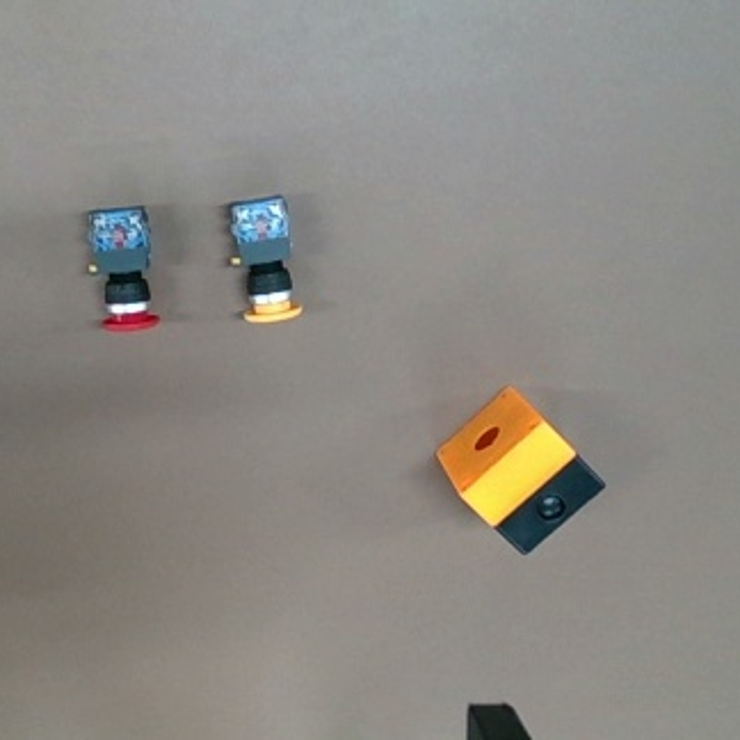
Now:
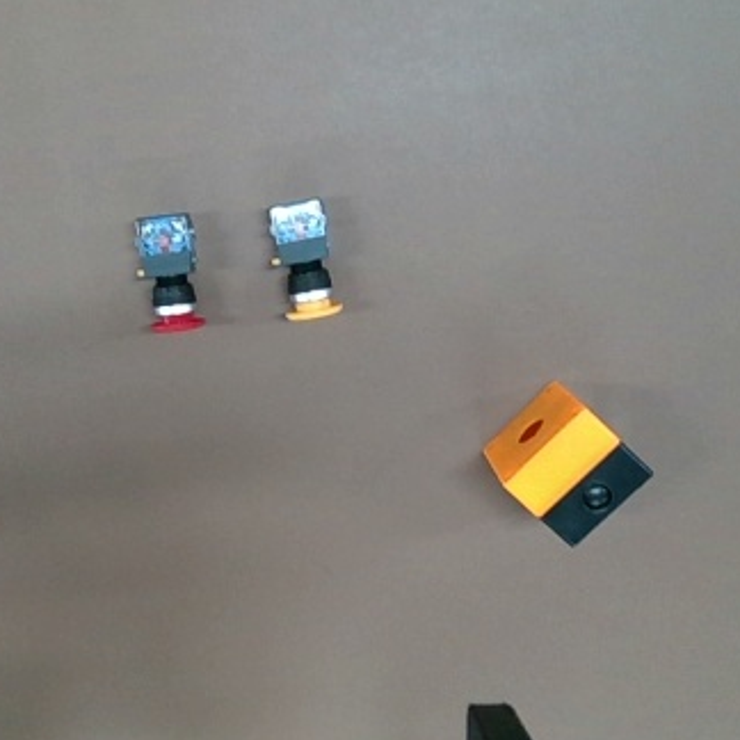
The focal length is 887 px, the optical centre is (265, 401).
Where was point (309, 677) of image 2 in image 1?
[256, 672]
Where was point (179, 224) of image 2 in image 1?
[134, 219]
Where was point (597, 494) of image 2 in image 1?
[550, 504]
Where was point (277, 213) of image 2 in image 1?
[239, 211]
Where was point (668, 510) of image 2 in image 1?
[612, 512]
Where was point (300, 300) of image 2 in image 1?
[259, 302]
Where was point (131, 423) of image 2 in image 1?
[78, 421]
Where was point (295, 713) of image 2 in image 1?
[241, 707]
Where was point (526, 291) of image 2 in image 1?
[487, 296]
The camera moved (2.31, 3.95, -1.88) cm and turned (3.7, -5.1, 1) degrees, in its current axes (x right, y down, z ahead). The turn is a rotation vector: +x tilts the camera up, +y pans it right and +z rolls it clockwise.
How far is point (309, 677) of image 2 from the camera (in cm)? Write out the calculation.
In image 1: (256, 672)
Lens distortion: small
Without the rotation = (256, 672) rotated by (-3.7, 5.1, -1) degrees = (341, 736)
Disparity in y = 736 − 677 = 59 px
Pixels from centre = 736 − 401 = 335 px
Depth = (focal length × move down − pixels from centre × move ahead) / disparity = (887 × 3.95 − 335 × (-1.88)) / 59 = (3503.65 − (-629.8)) / 59 = 4133.45 / 59 = 70.1 cm
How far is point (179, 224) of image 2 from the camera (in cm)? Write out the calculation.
In image 1: (134, 219)
Lens distortion: small
Without the rotation = (134, 219) rotated by (-3.7, 5.1, -1) degrees = (212, 281)
Disparity in y = 281 − 224 = 57 px
Pixels from centre = 281 − 401 = -120 px
Depth = (focal length × move down − pixels from centre × move ahead) / disparity = (887 × 3.95 − (-120) × (-1.88)) / 57 = (3503.65 − 225.6) / 57 = 3278.05 / 57 = 57.5 cm
